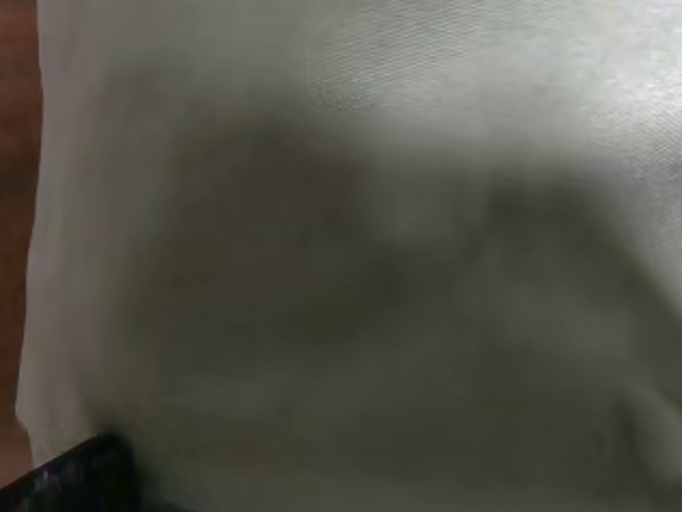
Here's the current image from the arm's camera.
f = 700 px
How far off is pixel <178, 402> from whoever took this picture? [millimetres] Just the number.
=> 98
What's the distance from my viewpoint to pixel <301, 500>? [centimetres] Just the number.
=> 9.6
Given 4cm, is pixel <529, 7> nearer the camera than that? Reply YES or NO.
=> NO
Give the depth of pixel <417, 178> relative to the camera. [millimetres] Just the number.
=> 100
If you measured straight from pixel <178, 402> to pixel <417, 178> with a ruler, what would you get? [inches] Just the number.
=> 1.7
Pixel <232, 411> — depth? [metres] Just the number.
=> 0.098
